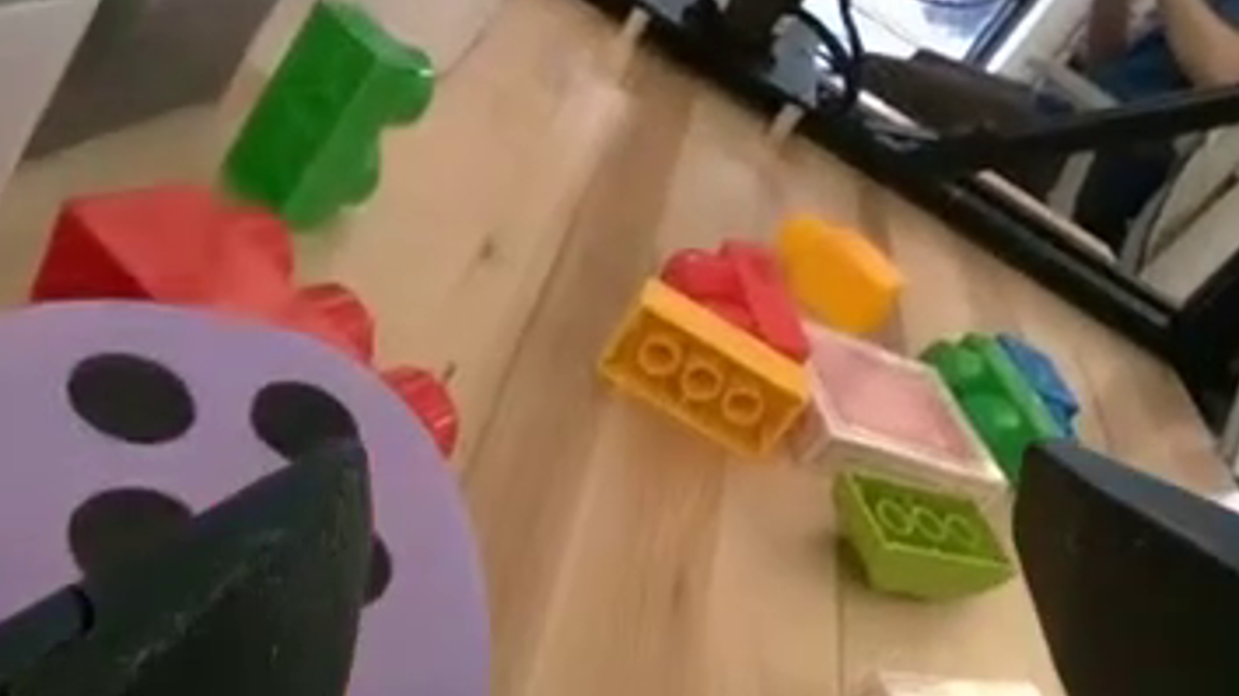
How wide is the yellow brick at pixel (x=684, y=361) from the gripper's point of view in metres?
0.037
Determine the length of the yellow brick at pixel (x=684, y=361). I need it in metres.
0.065
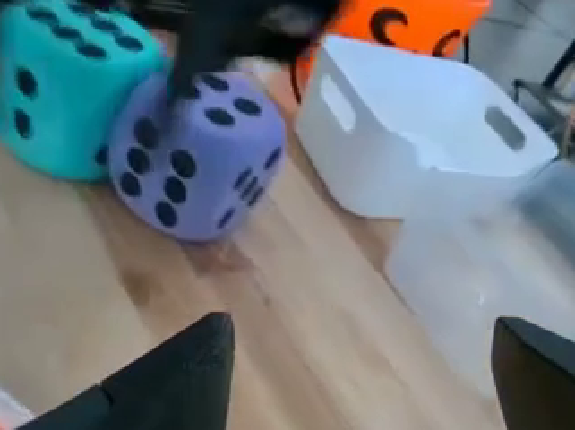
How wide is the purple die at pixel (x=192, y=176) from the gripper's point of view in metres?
0.095
